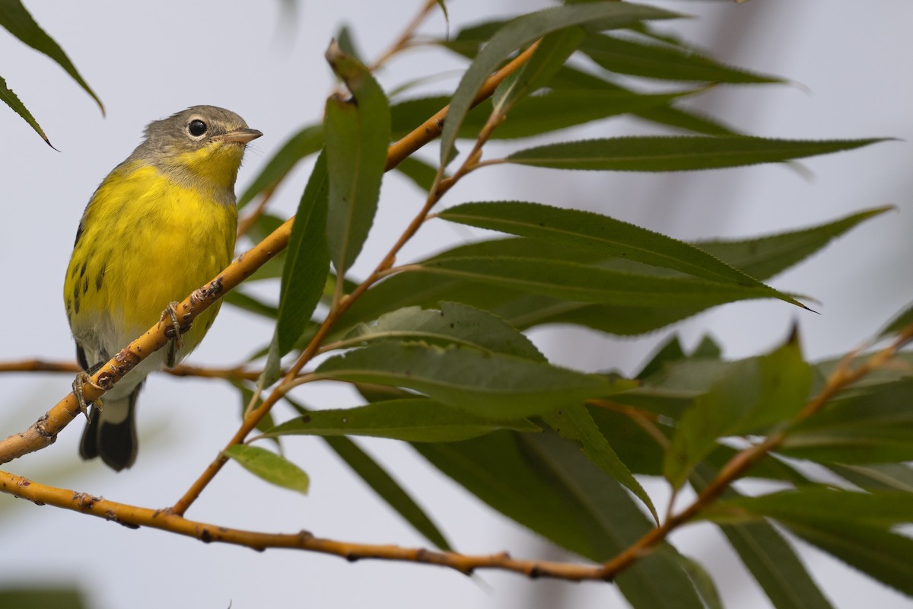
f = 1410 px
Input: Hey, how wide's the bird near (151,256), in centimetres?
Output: 4.8
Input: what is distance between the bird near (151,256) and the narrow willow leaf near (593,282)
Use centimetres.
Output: 18.6
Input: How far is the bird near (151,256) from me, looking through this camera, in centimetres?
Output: 46.8
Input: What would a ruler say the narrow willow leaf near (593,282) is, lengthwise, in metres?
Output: 0.095
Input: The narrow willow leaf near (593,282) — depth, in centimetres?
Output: 33.9
